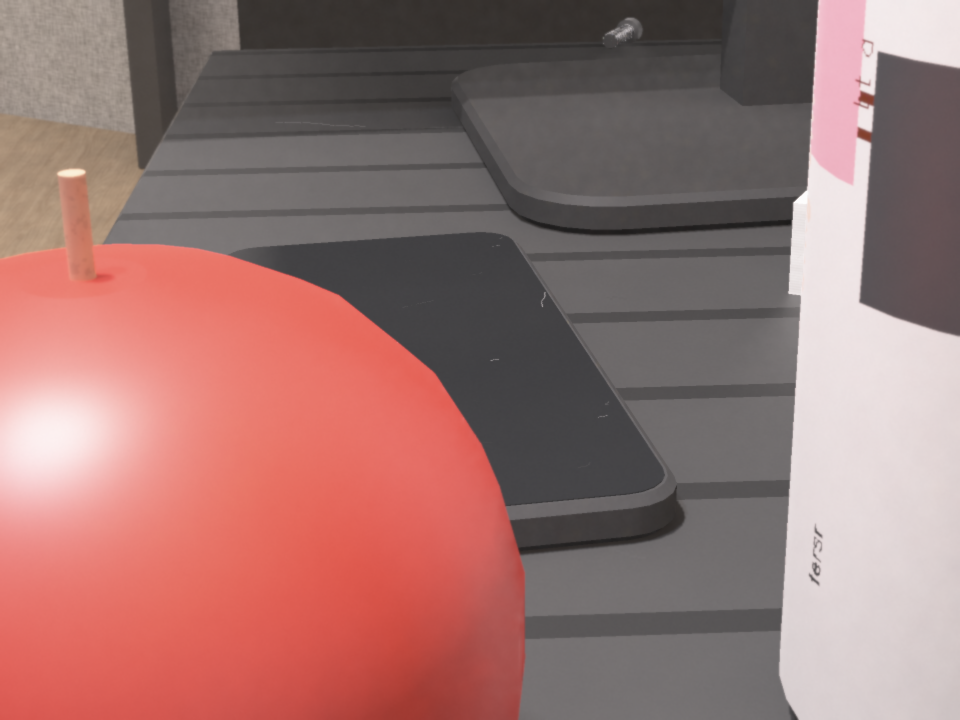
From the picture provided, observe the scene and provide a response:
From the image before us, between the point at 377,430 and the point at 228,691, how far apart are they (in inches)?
1.13

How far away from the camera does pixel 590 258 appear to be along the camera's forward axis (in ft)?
1.332

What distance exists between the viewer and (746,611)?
9.82 inches

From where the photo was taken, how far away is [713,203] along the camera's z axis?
422mm

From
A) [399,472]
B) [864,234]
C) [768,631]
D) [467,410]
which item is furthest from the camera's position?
[467,410]

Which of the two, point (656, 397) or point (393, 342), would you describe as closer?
point (393, 342)

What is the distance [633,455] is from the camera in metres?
0.282

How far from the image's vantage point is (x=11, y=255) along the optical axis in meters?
3.037

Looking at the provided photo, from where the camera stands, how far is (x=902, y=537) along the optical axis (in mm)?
187

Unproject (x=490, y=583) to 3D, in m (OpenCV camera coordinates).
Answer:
(0.001, 0.021, 0.157)

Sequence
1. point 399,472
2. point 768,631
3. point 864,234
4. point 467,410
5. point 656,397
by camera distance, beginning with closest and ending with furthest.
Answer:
point 399,472
point 864,234
point 768,631
point 467,410
point 656,397

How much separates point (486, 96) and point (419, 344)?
21.1 cm

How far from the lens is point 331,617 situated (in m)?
0.140

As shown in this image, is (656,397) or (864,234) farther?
(656,397)

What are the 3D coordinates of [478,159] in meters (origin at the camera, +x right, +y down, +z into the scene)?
(0.000, -0.059, 0.494)

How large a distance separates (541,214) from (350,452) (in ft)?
0.932

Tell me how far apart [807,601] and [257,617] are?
3.60 inches

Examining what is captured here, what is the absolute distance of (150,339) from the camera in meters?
0.148

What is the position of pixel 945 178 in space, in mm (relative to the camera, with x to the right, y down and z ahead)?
(48, -19, 171)

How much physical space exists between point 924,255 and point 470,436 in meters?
0.051

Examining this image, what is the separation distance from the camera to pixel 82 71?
3895 mm

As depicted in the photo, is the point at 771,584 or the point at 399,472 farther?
the point at 771,584

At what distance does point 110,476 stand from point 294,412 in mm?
18
